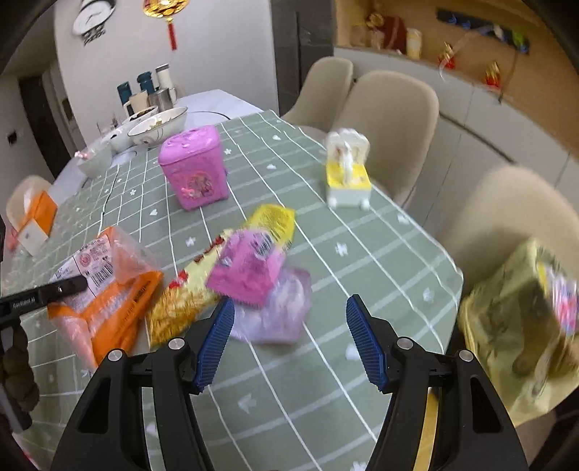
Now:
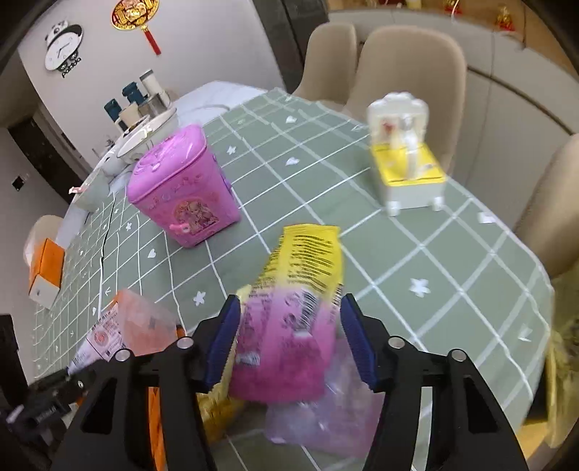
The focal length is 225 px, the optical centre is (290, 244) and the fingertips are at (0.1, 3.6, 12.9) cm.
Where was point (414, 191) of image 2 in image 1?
[348, 193]
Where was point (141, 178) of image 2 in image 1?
[173, 150]
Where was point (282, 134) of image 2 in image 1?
[267, 147]
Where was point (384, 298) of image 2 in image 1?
[316, 253]
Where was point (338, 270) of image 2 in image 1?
[289, 233]
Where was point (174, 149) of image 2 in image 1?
[199, 137]
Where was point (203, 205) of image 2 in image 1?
[208, 180]
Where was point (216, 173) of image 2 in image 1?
[221, 161]
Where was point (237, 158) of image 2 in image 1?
[231, 158]
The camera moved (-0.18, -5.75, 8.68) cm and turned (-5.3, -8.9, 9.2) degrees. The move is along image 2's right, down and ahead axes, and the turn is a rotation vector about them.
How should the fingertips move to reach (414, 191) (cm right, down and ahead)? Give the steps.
Match in image 1: (348, 193)
Lens distortion: too large to triangulate
Estimated depth ≈ 15.6 cm
Right of the camera ≈ 10.0 cm
Down from the camera ≈ -4.2 cm
From the fingertips = (right, down, depth) - fingertips = (10.0, -4.2, 15.6) - (0.1, 3.6, 12.9) = (9.9, -7.8, 2.7) cm
Would closing now pinch that exact spot? no
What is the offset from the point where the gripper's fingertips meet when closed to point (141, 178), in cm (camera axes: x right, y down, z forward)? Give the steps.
Match in image 1: (173, 150)
Lens distortion: large, but it mostly cancels out here
With the camera's turn undone = (173, 150) rotated by (5.3, 8.9, -9.2) degrees = (196, 149)
Disparity in x = 196 - 141 = 55 px
Pixels from centre = 196 - 290 = -94 px
Depth = (focal length · move right - pixels from centre · move ahead) / disparity = (225 · (-0.18) - (-94) · 8.68) / 55 = (-40.5 - (-815.92)) / 55 = 775.42 / 55 = 14.1 cm
Right of the camera ≈ -11.5 cm
Down from the camera ≈ -5.1 cm
From the fingertips = (right, down, depth) - fingertips = (-11.5, -5.1, 14.1) - (0.1, 3.6, 12.9) = (-11.6, -8.7, 1.2) cm
Would closing now pinch that exact spot? no
